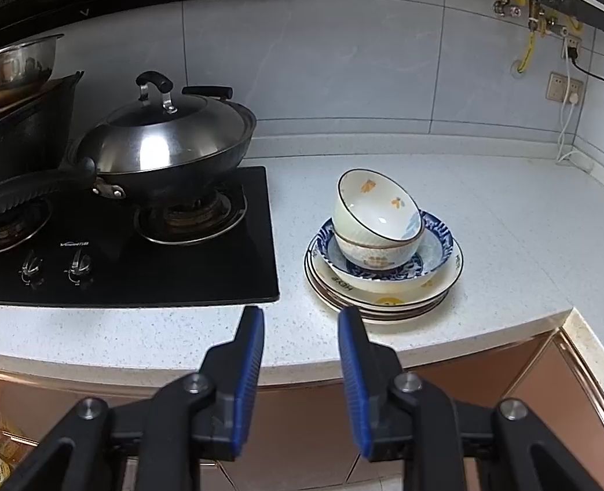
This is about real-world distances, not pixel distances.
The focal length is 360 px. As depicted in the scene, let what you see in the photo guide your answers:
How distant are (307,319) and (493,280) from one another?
0.28 metres

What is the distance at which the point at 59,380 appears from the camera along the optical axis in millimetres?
354

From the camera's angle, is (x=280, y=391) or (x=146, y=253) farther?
(x=146, y=253)

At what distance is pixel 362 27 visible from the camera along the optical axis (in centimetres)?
64.3

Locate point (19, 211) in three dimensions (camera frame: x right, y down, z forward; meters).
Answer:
(-0.549, -0.056, 0.535)

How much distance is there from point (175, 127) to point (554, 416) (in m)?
0.73

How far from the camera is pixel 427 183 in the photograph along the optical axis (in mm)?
713

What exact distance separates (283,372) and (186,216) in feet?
0.98

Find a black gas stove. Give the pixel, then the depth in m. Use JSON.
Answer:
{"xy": [168, 261], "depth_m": 0.484}

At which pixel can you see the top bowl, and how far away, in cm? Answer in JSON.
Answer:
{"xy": [376, 209], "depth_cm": 43.7}

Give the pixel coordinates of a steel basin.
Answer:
(0, 70)

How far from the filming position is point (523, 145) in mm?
858

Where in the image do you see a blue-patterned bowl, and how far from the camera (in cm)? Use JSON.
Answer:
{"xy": [443, 241], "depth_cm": 40.7}

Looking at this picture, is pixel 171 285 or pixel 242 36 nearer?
pixel 171 285

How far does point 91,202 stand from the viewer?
0.62m

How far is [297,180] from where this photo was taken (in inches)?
27.76

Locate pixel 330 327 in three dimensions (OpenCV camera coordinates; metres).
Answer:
(0.032, 0.094, 0.403)

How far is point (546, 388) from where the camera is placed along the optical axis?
458 millimetres

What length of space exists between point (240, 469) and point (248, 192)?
56.1 centimetres

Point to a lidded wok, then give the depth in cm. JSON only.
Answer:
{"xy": [168, 145], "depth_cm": 42.4}

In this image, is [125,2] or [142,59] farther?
[142,59]

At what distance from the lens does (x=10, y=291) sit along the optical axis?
40.6 cm
